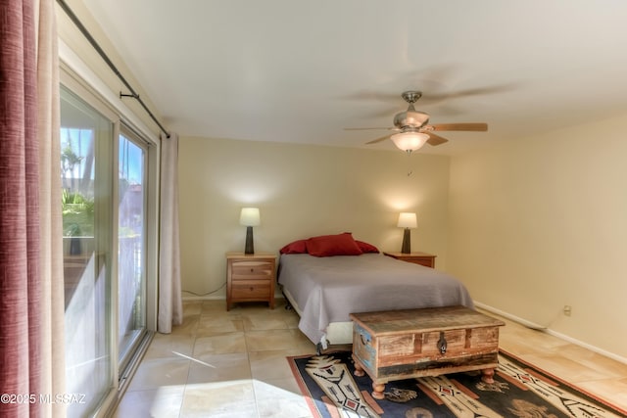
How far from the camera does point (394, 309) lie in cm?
278

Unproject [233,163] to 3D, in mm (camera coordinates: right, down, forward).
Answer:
(-1120, -632, 4504)

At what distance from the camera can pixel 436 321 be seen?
2.46 meters

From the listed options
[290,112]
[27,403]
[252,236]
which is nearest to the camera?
[27,403]

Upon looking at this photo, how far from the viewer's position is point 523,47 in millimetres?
1854

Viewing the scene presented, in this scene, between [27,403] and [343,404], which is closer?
[27,403]

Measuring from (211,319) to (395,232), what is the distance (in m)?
3.00

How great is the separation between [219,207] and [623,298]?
4.51 meters

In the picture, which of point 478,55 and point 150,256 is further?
point 150,256

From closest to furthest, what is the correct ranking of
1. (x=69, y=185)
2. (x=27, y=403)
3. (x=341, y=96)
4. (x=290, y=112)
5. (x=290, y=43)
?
(x=27, y=403), (x=69, y=185), (x=290, y=43), (x=341, y=96), (x=290, y=112)

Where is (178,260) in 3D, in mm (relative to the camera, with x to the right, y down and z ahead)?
(-1453, 560, 3463)

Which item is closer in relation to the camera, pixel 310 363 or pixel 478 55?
pixel 478 55

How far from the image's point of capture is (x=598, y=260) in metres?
3.18

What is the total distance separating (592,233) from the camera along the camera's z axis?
127 inches

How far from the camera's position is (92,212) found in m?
1.81

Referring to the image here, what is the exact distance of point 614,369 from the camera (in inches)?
109

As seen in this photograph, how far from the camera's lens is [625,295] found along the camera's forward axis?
2949 millimetres

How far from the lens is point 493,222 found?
4.39 m

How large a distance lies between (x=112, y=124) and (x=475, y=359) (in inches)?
121

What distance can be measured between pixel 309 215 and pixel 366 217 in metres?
0.92

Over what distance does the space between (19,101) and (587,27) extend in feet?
7.73

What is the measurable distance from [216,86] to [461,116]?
234 cm

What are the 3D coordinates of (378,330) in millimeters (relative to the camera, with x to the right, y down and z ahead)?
(458, 855, 2260)
